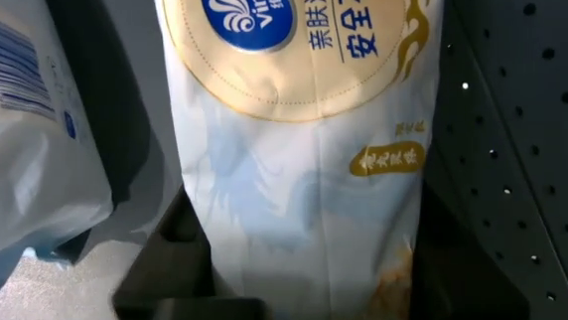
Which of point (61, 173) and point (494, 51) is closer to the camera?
point (61, 173)

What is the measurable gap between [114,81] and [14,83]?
95mm

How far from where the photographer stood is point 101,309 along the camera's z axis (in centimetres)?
16.5

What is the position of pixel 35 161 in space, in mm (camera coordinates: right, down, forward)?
(-70, 0, 91)

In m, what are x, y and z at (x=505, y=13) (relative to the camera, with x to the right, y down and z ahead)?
(0.124, -0.082, 0.188)

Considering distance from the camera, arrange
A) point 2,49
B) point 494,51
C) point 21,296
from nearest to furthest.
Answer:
point 2,49, point 21,296, point 494,51

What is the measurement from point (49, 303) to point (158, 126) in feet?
0.339

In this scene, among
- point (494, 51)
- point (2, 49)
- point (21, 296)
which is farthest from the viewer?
point (494, 51)

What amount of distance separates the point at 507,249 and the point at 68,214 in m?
0.265

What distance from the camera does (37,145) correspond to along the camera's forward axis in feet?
0.301

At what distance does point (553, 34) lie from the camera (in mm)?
174

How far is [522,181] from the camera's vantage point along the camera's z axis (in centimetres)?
21.1

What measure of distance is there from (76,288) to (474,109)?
0.256 m

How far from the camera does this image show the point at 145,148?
0.184 meters

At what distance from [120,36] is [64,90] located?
0.084 m

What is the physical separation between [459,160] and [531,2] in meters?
0.106

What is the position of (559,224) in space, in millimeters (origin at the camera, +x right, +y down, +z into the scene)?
(163, 38, 202)

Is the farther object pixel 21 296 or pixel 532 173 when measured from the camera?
pixel 532 173

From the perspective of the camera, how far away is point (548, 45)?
17.7cm

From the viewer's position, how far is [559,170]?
193 mm

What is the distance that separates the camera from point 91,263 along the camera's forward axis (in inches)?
6.58

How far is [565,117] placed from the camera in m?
0.182
